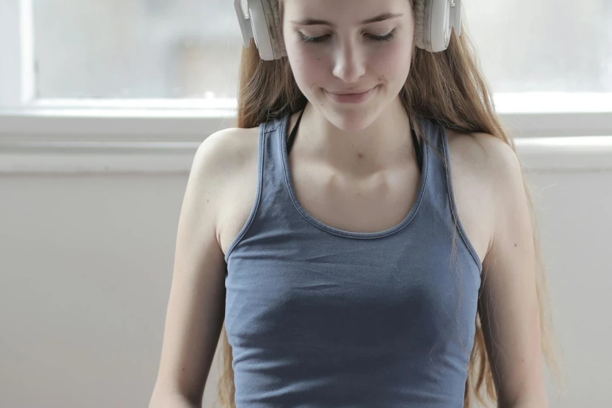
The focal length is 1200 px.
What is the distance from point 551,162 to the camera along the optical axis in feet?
7.13

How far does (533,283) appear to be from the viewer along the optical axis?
158 centimetres

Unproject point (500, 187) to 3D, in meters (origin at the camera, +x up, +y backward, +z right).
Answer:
(0.02, -1.57, 0.26)

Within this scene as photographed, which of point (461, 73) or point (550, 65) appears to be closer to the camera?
point (461, 73)

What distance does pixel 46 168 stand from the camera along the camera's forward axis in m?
2.24

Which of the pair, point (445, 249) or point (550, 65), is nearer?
point (445, 249)

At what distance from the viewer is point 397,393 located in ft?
4.56

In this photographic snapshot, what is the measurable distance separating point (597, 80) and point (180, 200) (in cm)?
86

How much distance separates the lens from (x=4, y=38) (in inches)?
94.3

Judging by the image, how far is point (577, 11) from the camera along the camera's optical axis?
2.37 meters

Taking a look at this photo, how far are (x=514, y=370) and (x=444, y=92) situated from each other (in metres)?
0.40

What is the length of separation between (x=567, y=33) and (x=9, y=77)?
1.10 metres

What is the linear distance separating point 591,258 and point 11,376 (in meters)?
1.09

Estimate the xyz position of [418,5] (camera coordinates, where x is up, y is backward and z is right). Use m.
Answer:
(0.24, -1.49, 0.14)

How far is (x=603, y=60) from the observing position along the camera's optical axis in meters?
2.36

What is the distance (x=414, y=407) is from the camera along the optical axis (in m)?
1.39

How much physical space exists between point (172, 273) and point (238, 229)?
561 millimetres

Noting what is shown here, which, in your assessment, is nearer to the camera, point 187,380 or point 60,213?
point 187,380

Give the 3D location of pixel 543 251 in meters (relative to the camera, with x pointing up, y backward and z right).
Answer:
(-0.09, -2.19, 0.44)

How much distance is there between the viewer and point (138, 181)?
7.31 ft

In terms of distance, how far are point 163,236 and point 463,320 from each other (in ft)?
2.91
